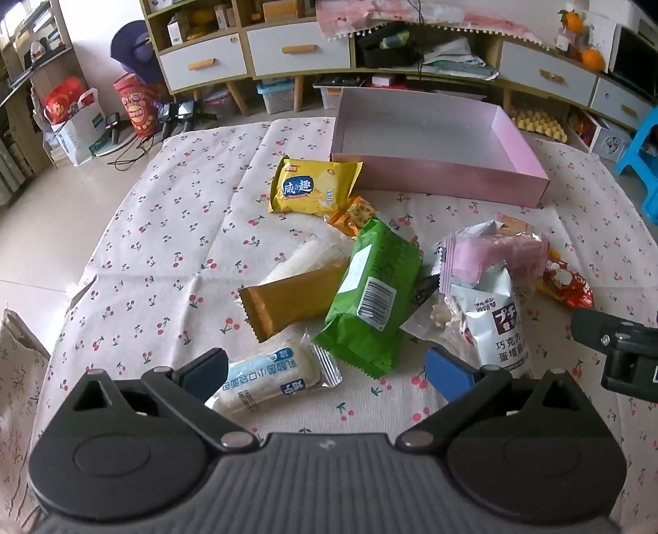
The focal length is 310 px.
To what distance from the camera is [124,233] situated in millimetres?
326

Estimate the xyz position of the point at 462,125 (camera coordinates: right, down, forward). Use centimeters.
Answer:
(21.3, -24.0, 40.0)

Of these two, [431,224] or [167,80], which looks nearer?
[431,224]

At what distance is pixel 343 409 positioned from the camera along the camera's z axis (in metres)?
0.198

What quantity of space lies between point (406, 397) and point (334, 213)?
0.166 m

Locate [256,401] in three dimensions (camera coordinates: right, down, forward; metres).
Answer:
(-0.048, 0.084, 0.195)

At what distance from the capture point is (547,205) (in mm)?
299

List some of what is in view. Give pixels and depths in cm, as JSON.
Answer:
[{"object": "red packet", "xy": [568, 284], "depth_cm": 20.8}, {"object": "tan wrapper", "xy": [288, 304], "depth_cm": 22.0}, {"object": "yellow cracker packet", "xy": [313, 187], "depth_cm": 29.2}, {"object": "white bread packet", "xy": [267, 380], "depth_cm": 19.6}, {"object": "small orange packet", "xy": [356, 214], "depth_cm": 26.6}, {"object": "translucent pink bag", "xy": [494, 255], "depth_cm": 17.5}]

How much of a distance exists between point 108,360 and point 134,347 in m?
0.035

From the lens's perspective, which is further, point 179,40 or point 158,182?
point 179,40

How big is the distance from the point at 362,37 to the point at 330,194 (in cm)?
91.4

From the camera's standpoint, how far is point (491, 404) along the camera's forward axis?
0.073 meters

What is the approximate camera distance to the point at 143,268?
0.955 feet

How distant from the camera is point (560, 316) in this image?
0.220 meters

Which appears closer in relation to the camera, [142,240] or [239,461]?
[239,461]

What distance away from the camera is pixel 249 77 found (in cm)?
97.7

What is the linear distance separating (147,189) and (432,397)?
1.411 ft

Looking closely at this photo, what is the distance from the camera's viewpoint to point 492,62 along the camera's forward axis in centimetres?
80.2
